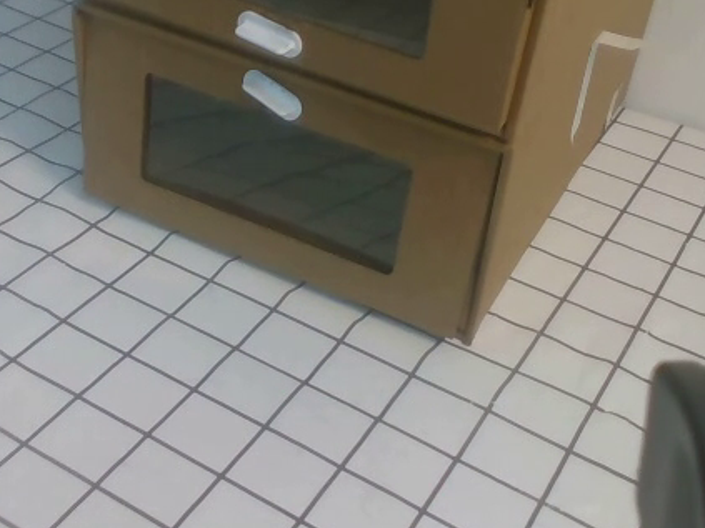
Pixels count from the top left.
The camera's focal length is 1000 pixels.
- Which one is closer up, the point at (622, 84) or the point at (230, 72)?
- The point at (230, 72)
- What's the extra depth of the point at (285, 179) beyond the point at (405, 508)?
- 3.5 inches
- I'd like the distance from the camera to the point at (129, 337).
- 23.2 inches
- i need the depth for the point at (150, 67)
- 23.6 inches
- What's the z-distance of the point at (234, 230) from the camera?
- 25.1 inches
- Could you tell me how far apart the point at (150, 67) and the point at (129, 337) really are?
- 6.4 inches
